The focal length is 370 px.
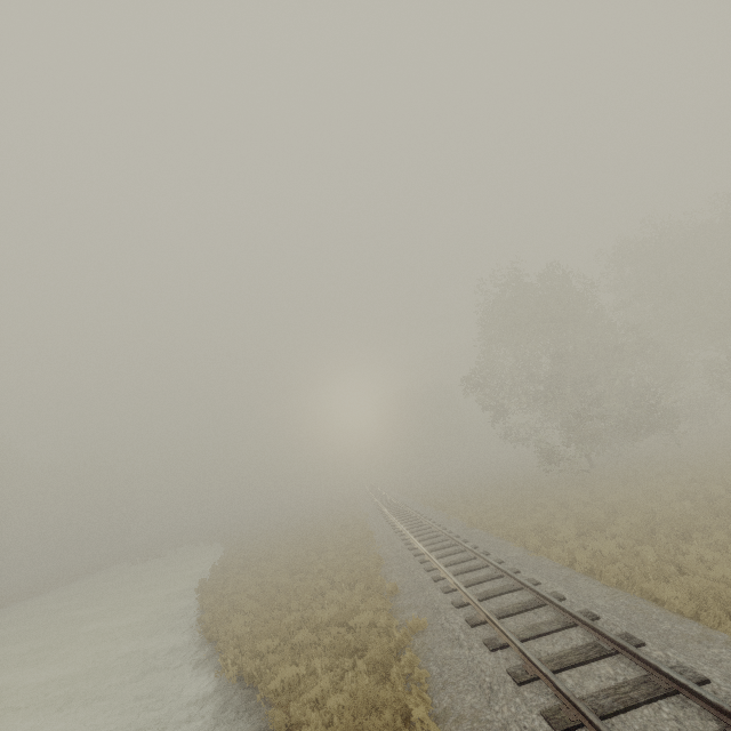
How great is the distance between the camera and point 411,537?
18484mm

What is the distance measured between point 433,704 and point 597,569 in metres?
6.75

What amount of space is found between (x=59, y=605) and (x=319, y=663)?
1340 inches

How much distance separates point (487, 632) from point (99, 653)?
58.1 ft

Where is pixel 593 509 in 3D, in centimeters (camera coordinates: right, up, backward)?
(1117, -708, -1792)

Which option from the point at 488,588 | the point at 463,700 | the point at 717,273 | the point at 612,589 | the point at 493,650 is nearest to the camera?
the point at 463,700

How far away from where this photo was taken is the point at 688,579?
909 centimetres

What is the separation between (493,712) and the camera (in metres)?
6.12

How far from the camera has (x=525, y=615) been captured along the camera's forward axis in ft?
28.5

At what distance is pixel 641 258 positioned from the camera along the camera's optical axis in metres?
31.6

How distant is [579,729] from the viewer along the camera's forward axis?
17.1ft

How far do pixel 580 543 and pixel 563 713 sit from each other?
9.71m

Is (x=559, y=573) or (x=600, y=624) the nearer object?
(x=600, y=624)

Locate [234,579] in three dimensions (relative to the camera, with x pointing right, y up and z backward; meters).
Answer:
(-7.11, -11.65, -19.88)

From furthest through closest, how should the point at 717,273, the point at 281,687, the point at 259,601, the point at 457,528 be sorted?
the point at 717,273 → the point at 457,528 → the point at 259,601 → the point at 281,687

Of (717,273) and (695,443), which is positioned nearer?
(717,273)

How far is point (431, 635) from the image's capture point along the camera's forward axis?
29.9 feet

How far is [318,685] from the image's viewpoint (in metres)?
8.05

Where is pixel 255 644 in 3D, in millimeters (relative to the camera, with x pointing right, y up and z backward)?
(-3367, -8530, -11164)

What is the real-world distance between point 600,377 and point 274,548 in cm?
3191

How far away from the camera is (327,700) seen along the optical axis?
758 cm

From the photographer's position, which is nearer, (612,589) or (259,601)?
(612,589)
